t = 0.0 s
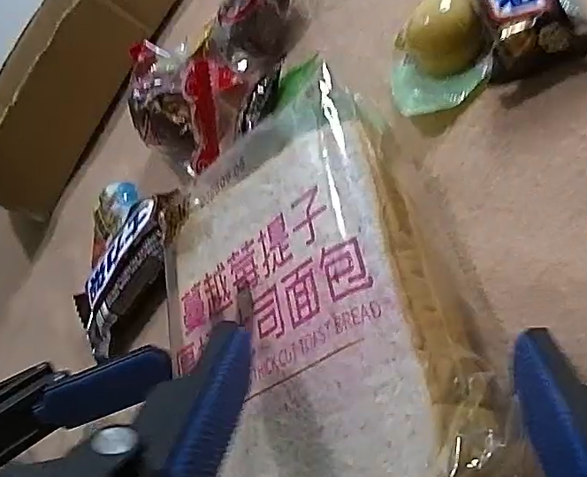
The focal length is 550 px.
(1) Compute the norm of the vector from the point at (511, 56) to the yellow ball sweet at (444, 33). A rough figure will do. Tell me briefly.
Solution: Best guess: 28 mm.
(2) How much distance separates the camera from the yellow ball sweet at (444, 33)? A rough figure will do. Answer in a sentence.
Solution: The yellow ball sweet at (444, 33) sits about 162 mm away.
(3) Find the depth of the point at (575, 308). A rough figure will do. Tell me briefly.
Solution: About 119 mm from the camera.
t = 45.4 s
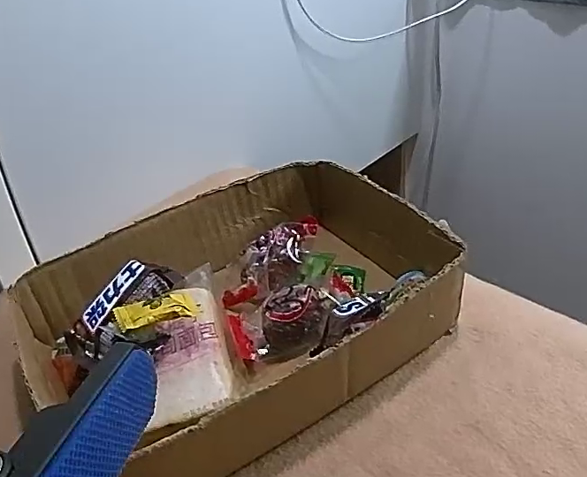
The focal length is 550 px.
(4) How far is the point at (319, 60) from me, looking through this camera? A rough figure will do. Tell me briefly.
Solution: About 627 mm.
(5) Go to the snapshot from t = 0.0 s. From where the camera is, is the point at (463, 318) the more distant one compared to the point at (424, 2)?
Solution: no
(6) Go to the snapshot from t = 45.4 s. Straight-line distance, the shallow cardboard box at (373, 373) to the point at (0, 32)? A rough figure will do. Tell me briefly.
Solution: ~356 mm
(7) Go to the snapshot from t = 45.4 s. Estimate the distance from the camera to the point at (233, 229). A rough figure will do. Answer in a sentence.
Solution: The point at (233, 229) sits about 415 mm away.
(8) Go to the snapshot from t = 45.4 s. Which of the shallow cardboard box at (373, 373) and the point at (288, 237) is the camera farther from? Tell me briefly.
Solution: Looks like the point at (288, 237).
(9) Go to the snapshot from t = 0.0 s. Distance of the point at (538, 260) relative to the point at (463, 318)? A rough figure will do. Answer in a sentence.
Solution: I'd say 27 mm.
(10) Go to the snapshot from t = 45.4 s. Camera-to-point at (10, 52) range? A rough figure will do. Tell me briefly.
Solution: About 361 mm from the camera.
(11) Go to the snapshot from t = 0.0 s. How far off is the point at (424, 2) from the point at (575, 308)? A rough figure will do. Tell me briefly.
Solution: Straight line: 112 mm.
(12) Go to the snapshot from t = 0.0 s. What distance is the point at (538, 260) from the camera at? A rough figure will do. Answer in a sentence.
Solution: The depth is 130 mm.
